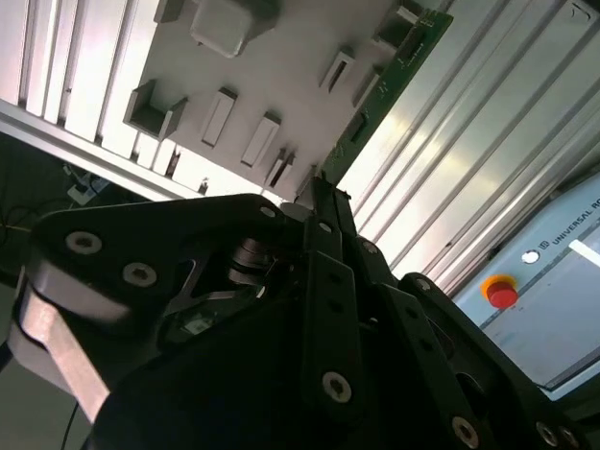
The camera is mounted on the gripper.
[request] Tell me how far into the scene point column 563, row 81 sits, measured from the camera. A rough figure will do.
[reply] The depth is 34 centimeters.
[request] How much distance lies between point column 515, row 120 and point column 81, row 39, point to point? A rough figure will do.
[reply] It comes to 41 centimeters.
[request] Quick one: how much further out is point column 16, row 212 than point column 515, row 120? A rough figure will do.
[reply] 110 centimeters farther.
